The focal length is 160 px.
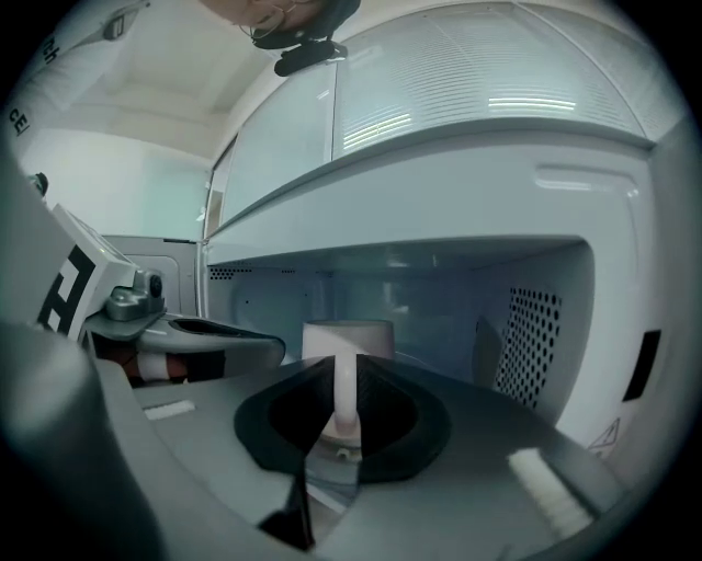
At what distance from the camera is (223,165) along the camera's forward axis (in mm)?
1735

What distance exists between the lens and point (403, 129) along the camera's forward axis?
17.23 inches

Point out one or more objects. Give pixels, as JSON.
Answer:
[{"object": "white cup", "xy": [348, 339]}]

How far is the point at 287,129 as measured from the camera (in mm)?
772

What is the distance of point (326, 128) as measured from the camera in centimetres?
61.3

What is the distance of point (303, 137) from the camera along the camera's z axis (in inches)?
27.46

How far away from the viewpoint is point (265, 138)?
2.982 feet

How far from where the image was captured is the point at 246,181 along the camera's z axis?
1.038m

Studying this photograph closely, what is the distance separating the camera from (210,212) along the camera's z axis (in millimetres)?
1990
